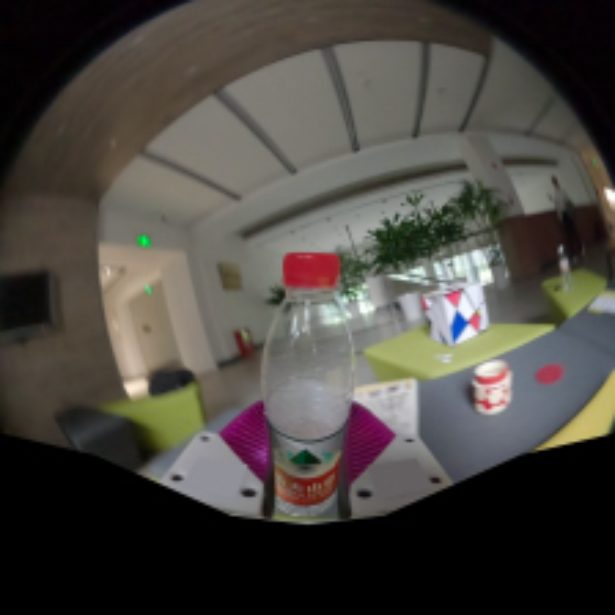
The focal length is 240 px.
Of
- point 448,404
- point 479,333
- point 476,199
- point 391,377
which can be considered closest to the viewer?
point 448,404

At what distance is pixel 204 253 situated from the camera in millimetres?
4836

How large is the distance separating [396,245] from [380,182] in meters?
2.890

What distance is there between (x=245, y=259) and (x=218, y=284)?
62.87 inches

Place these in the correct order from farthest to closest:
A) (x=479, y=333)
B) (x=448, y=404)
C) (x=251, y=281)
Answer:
(x=251, y=281), (x=479, y=333), (x=448, y=404)

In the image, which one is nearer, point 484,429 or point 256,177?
point 484,429

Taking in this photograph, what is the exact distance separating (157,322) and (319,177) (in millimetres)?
5302

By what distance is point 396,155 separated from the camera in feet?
12.399

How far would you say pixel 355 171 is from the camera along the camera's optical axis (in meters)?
4.243

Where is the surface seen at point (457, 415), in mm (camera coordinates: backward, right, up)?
(-402, 322, -236)

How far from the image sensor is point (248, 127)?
7.716ft

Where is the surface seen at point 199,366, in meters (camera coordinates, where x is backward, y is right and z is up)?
(-4.408, -2.201, -1.209)

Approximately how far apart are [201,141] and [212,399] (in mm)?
3217

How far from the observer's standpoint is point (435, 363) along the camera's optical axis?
72.1 cm

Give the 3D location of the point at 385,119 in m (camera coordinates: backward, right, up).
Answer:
(-2.684, 1.200, 2.887)

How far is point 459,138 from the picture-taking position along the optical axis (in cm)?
306.5

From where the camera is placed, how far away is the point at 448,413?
1.404 feet

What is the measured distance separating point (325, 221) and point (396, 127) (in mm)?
4447

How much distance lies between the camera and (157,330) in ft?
18.025

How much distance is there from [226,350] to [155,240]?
265.9 cm

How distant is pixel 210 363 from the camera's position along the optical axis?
437.1 centimetres

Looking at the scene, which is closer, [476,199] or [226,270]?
[476,199]

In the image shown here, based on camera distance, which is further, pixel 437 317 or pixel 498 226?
pixel 498 226
